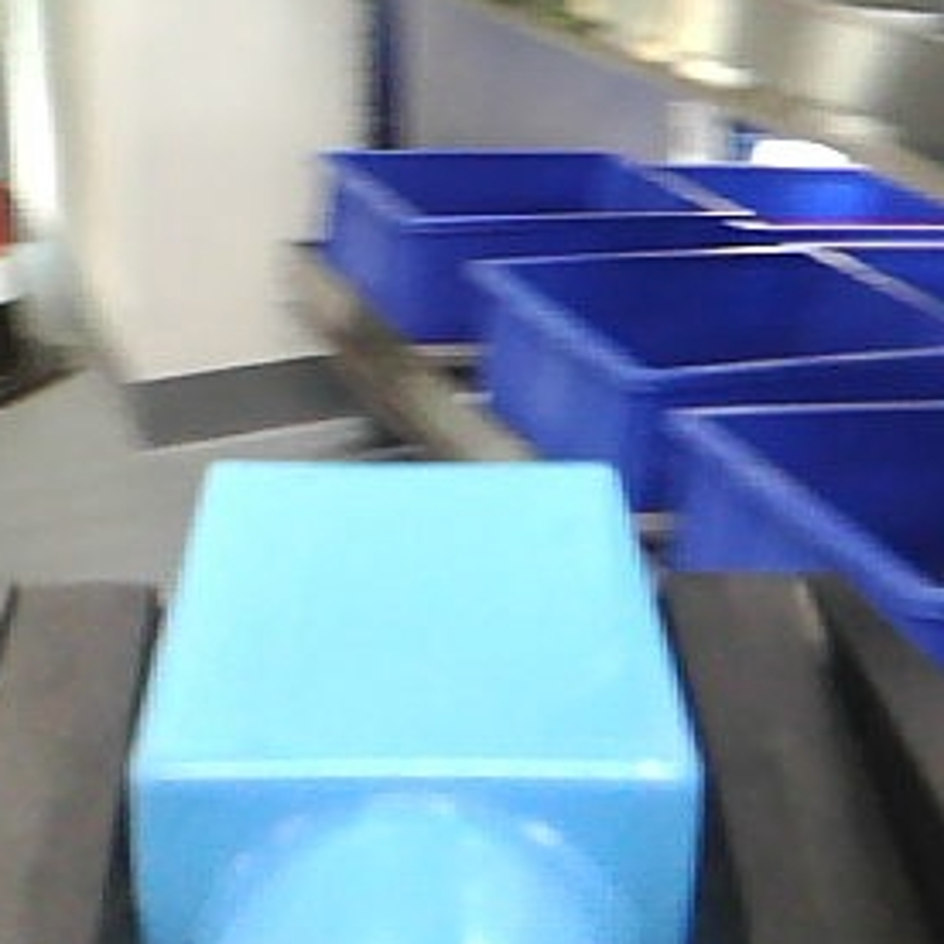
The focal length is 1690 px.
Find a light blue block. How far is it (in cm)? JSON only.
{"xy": [422, 723], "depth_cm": 9.0}
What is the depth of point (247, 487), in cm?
11.7
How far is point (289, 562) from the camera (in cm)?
10.6
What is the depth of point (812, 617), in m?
0.104
